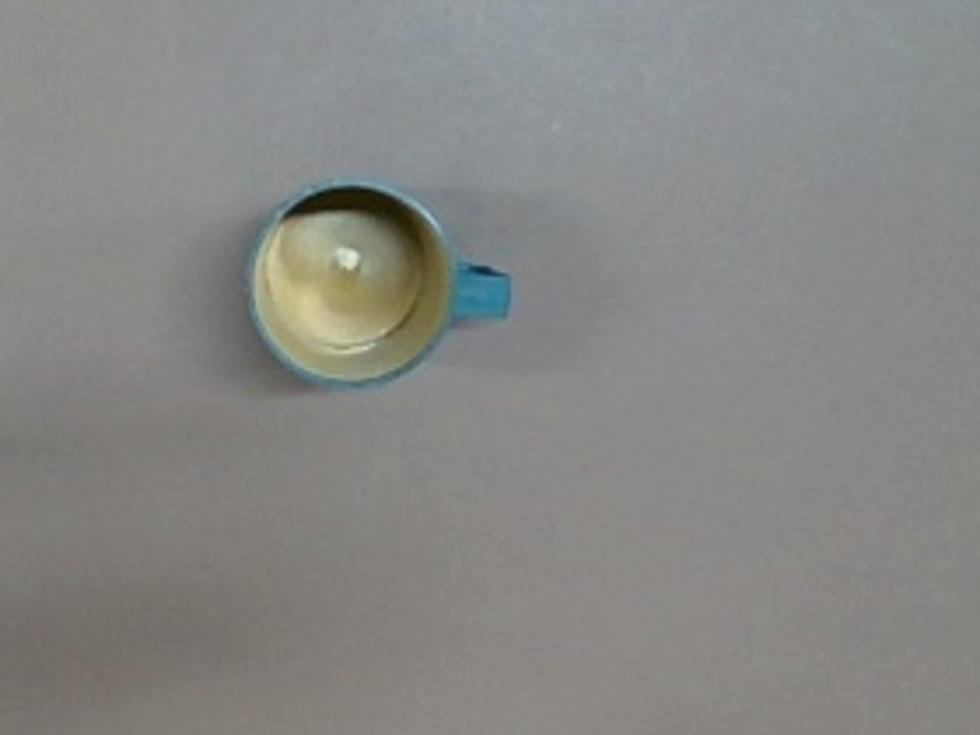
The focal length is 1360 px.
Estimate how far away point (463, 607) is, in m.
0.66
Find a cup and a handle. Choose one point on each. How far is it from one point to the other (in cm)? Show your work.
Cup: pixel (362, 285), depth ≈ 62.4 cm
Handle: pixel (481, 288), depth ≈ 60.2 cm
Gap in the image plane ≈ 5.2 cm
Depth gap = 62.4 − 60.2 = 2.2 cm
Distance = √(gap in the image plane² + depth gap²) = √(5.2² + 2.2²) = 5.6 cm
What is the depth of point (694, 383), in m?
0.63
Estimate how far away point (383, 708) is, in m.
0.67
